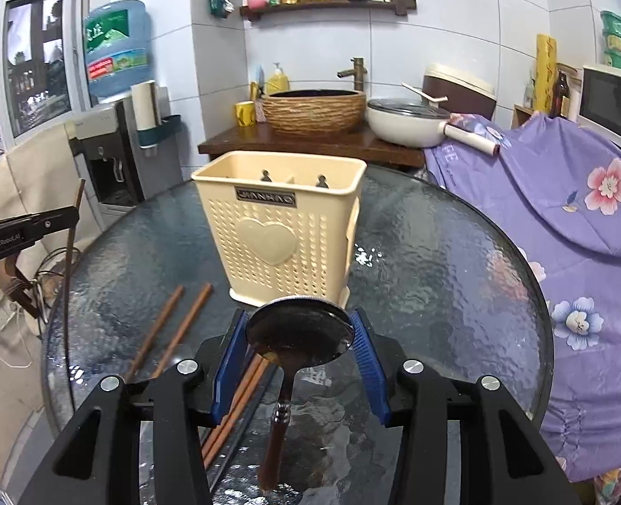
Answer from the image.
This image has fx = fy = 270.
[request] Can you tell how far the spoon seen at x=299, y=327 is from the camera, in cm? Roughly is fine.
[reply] I'd say 11 cm.
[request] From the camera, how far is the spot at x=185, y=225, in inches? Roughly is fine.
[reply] Looks like 18 in.
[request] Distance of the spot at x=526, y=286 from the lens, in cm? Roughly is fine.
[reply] I'd say 31 cm.
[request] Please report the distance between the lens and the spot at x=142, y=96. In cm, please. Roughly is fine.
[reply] It's 66 cm away.
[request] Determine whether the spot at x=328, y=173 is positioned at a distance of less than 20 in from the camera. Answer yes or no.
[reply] yes
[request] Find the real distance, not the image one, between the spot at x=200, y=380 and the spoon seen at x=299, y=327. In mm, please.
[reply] 48 mm or so.
